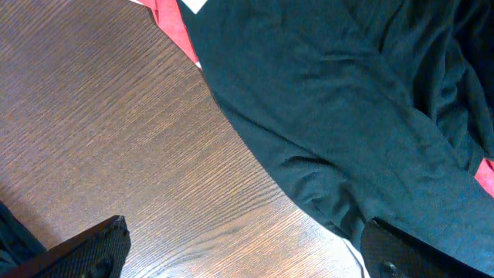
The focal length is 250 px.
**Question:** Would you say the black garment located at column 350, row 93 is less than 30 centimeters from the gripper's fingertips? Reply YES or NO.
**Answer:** YES

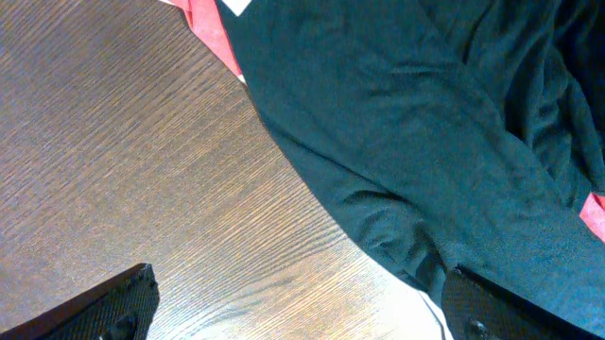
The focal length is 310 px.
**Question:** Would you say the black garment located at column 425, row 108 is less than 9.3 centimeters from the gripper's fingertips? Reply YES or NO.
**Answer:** NO

